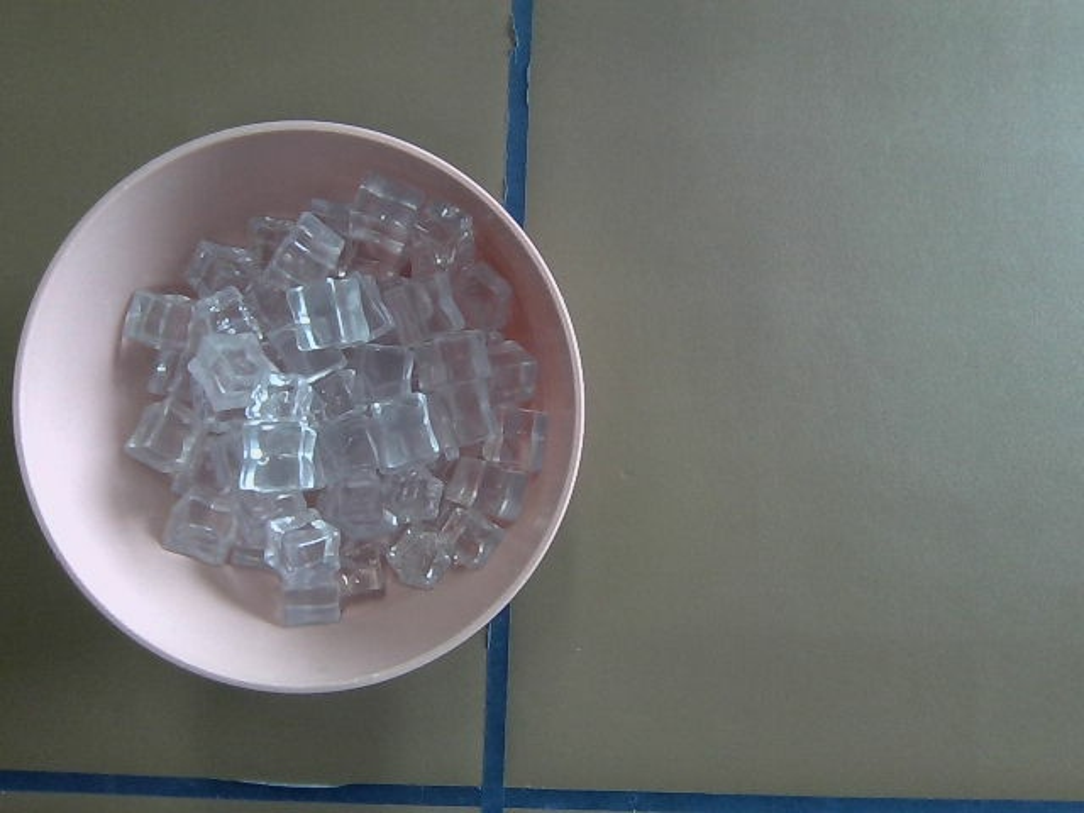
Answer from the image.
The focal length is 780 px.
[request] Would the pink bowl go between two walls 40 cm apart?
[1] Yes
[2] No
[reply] [1]
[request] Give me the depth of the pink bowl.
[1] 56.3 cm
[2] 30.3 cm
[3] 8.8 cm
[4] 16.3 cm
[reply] [2]
